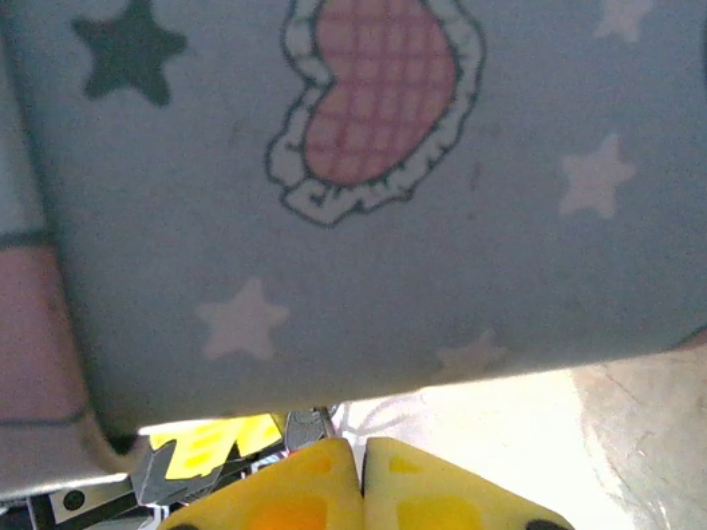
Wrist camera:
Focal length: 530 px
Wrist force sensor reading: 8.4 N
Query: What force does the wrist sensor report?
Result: The wrist sensor reports a force of 8.4 N.
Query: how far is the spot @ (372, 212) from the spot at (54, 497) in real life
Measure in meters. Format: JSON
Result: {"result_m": 0.16}
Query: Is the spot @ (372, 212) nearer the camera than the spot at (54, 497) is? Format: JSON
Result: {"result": true}
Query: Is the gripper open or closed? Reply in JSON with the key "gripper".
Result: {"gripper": "closed"}
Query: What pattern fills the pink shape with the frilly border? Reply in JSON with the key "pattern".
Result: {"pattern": "checked"}
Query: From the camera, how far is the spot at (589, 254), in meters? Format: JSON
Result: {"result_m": 0.05}
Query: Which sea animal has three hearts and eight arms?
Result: An octopus
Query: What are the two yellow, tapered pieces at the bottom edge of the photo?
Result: They are the fingers of the gripper.
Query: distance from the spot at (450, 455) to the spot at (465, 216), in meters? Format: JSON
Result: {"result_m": 0.13}
